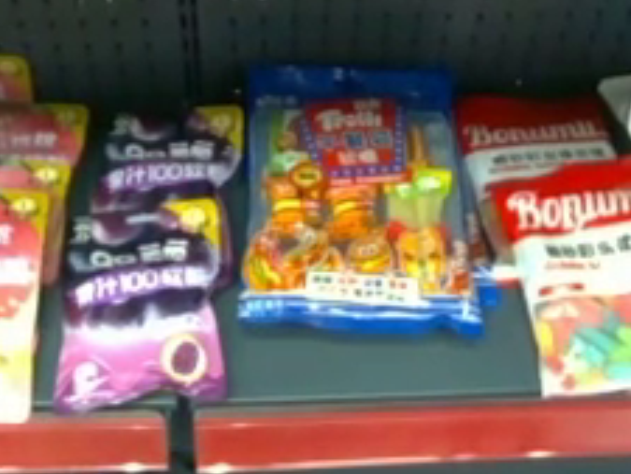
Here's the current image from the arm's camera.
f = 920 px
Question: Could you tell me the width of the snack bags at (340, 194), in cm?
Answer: 15.1 cm.

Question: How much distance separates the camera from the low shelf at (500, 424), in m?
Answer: 0.587 m.

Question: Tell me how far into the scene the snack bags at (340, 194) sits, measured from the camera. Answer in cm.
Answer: 65.2 cm.

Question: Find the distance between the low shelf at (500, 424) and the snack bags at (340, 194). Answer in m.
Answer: 0.187 m.

